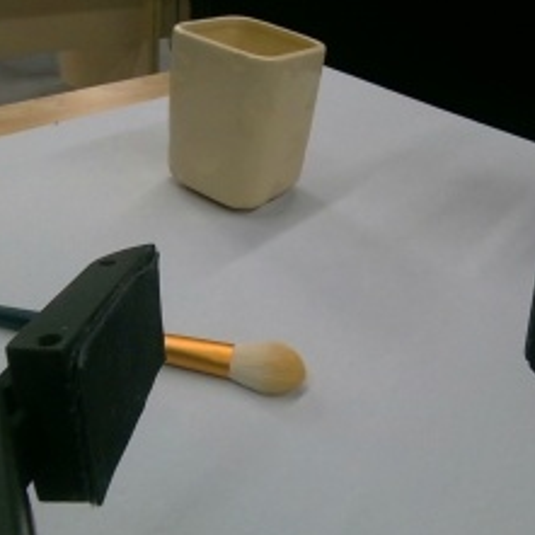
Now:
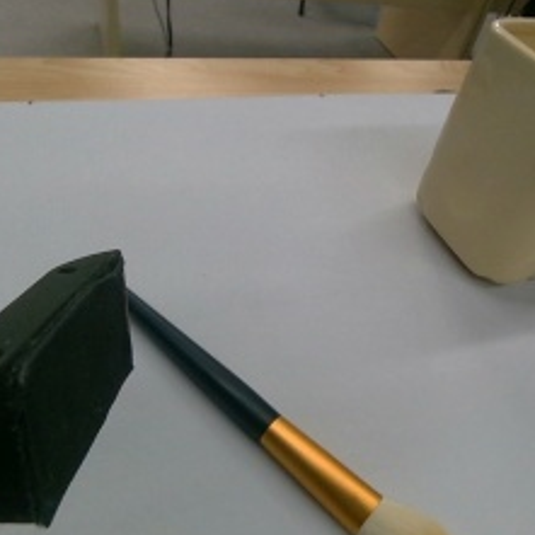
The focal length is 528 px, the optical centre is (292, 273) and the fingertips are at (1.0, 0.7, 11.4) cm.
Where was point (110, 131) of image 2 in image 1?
out of view
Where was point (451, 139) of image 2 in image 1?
[178, 118]
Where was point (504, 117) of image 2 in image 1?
[209, 88]
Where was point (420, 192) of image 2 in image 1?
[171, 167]
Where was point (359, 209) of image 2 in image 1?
[130, 194]
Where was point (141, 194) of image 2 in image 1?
out of view
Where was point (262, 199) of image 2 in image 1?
[48, 210]
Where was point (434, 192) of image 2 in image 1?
[182, 161]
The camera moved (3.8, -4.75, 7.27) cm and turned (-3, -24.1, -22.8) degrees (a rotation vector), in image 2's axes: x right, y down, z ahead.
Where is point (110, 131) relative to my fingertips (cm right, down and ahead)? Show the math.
Match in image 1: out of view, so can't triangulate
Estimated depth ≈ 32.0 cm
Right of the camera ≈ -11.2 cm
Down from the camera ≈ -8.7 cm
Offset = (right, down, depth) − fingertips = (-11.2, -8.7, 32.0) − (1.0, 0.7, 11.4) = (-12.2, -9.4, 20.6) cm
If I closed now, would that point be between the fingertips? no
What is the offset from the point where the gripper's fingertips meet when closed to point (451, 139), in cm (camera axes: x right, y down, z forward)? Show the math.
Match in image 1: (178, 118)
Lens distortion: small
Without the rotation = (178, 118) rotated by (3, 24.1, 22.8) degrees = (476, 95)
Shift in y = 95 − 139 = -44 px
Pixels from centre = 95 − 273 = -178 px
Depth = (focal length × move down − pixels from centre × move ahead) / shift = (528 × (-4.75) − (-178) × 7.27) / (-44) = (-2508 − (-1294.06)) / (-44) = -1213.94 / (-44) = 27.6 cm
Right of the camera = (x − centre x) × depth / focal length = (451 − 292) × 27.6 / 528 = 8.3 cm
Down from the camera = (y − centre y) × depth / focal length = (139 − 273) × 27.6 / 528 = -7.0 cm
Offset = (right, down, depth) − fingertips = (8.3, -7.0, 27.6) − (1.0, 0.7, 11.4) = (7.3, -7.7, 16.2) cm
If I closed now, would that point be between the fingertips? no
